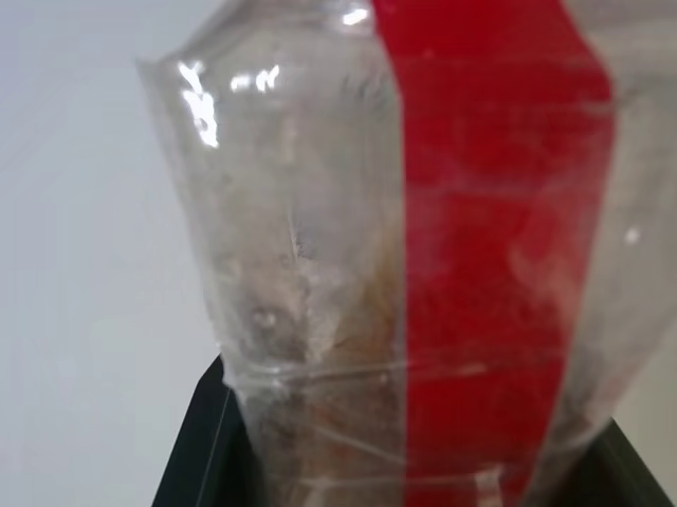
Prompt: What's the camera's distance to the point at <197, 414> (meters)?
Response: 0.064 meters

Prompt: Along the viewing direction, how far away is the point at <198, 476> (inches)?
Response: 2.2 inches

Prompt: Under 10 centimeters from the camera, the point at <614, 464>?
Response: yes

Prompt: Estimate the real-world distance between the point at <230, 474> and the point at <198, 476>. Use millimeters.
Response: 4 millimeters

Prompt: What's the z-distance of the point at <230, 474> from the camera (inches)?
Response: 2.3 inches

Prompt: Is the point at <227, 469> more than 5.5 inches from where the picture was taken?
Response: no

